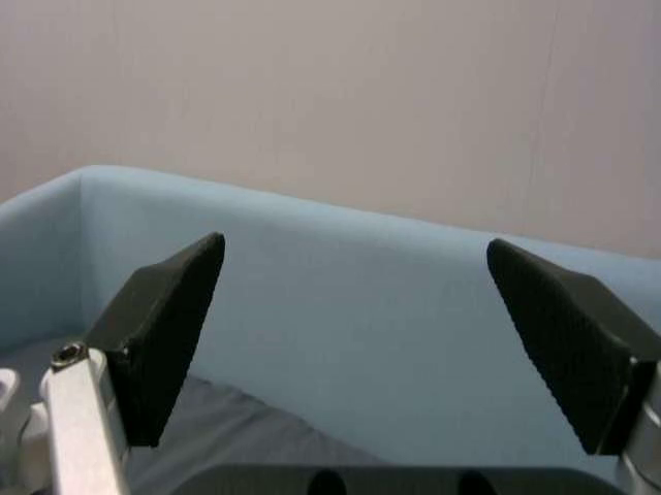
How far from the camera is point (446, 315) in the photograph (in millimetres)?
645

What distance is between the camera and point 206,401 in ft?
2.417

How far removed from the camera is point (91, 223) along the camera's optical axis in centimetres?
95.9

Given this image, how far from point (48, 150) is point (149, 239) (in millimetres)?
621

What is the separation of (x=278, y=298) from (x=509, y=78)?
59.6cm

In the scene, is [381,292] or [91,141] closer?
[381,292]

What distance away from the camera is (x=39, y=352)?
0.835m

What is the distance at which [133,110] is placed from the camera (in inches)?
39.51

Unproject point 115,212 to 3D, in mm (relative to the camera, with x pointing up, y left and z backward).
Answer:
(76, 588, -922)

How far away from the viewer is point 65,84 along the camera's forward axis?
108.2 cm

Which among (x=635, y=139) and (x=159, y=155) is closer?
(x=635, y=139)

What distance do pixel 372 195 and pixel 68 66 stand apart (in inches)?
40.56

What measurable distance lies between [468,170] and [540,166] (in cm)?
13.7

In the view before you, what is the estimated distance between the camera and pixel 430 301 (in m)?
0.652

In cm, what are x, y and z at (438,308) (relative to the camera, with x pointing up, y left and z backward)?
(-8.6, -21.4, -64.8)

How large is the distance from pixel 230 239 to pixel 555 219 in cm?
70.5

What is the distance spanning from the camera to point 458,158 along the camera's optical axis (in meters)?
0.728

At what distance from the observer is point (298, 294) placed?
0.747 meters

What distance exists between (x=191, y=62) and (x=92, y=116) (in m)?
0.415

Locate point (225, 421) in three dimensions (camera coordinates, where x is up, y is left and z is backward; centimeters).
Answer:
(-26.7, 21.2, -69.4)

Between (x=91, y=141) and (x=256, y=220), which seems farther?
(x=91, y=141)
